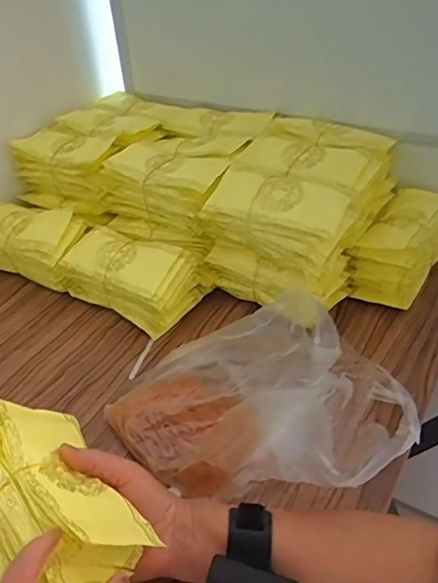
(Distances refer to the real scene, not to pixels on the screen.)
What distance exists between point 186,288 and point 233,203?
133 millimetres

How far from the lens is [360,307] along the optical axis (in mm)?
719

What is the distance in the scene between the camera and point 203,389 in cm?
59.3

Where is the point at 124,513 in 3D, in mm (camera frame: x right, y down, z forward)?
(-74, 173, 394)

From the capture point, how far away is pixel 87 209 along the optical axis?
820 mm

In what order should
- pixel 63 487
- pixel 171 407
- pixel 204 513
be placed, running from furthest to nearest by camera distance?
pixel 171 407 > pixel 204 513 > pixel 63 487

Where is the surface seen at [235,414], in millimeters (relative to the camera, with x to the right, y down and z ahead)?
(17, 129, 538)

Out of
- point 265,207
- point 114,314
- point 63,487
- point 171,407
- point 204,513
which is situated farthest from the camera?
point 114,314

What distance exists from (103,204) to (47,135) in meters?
0.17

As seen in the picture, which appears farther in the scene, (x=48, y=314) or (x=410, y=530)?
(x=48, y=314)

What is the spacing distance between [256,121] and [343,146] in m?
0.16

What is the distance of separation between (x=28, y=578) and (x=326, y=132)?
0.66 metres

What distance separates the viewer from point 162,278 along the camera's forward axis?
0.67 metres

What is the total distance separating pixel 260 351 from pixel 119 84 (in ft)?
2.08

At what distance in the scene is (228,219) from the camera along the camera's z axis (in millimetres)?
654

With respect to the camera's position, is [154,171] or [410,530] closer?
[410,530]

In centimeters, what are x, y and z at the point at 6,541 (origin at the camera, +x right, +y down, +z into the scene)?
(-15.5, 18.2, 36.6)

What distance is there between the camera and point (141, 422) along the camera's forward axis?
0.55m

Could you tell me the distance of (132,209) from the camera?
76.5 cm

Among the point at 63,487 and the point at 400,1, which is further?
the point at 400,1

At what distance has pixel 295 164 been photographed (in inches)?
27.32

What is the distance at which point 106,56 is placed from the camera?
0.94 metres

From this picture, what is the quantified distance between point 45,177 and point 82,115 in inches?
5.32
